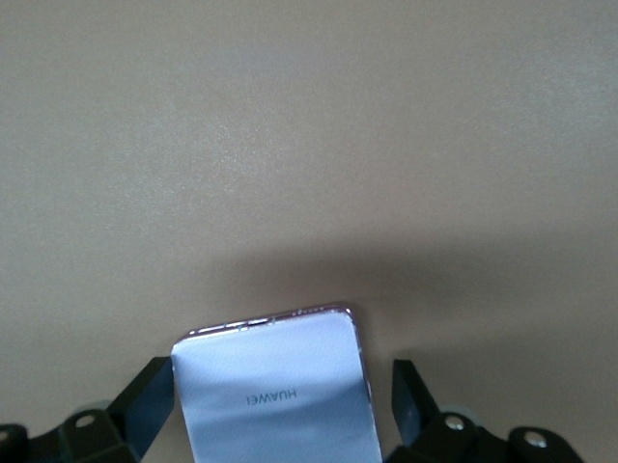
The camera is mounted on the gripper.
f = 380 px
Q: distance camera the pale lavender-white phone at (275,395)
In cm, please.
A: Close to 14.8 cm.
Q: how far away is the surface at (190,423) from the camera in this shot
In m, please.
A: About 0.147 m from the camera.
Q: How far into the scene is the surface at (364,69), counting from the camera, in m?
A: Roughly 0.159 m from the viewpoint.
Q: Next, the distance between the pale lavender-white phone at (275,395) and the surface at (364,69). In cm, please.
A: They're about 14.0 cm apart.
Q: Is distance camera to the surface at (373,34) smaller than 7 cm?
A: Nope
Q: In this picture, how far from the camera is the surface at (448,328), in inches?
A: The surface at (448,328) sits about 6.4 in away.
